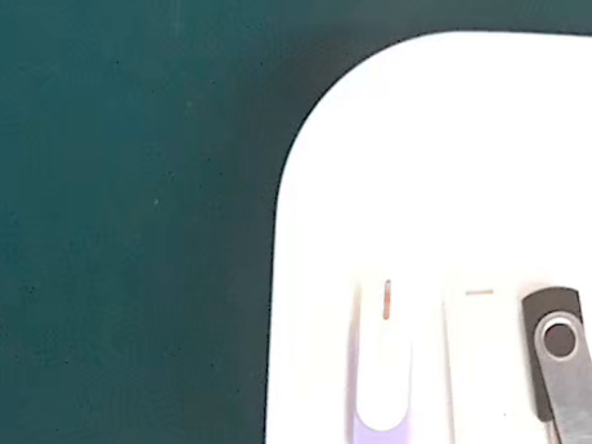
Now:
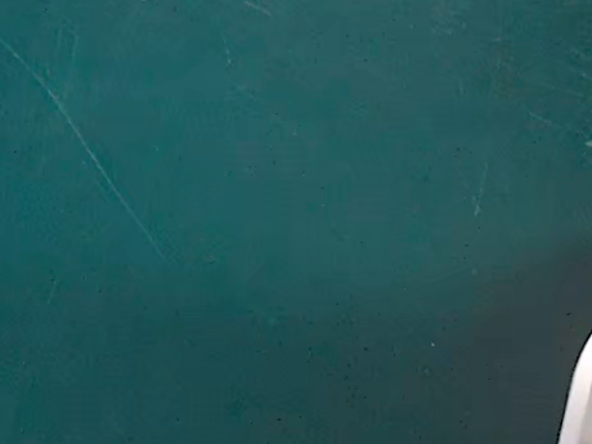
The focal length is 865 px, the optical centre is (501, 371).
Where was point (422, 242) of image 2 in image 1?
[118, 78]
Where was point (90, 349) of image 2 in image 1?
out of view
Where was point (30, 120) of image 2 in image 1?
out of view
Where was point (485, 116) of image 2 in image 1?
out of view
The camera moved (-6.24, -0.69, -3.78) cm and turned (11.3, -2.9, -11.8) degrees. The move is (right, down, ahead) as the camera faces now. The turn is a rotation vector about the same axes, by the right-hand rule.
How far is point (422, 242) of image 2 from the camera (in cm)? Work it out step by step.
In image 1: (118, 78)
Lens distortion: small, but non-square pixels can throw off triangulation
Depth ≈ 33.1 cm
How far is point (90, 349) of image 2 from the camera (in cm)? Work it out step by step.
In image 1: out of view, so can't triangulate
Depth ≈ 30.9 cm
